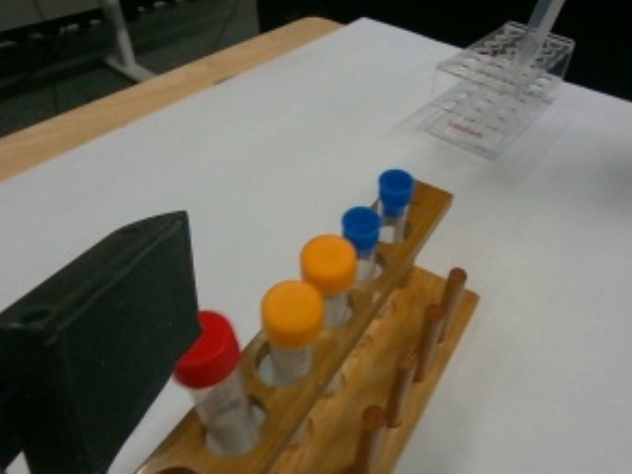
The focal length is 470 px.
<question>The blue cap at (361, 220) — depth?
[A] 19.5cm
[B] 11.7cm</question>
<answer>A</answer>
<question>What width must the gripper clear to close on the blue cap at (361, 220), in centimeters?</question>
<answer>1.4cm.</answer>
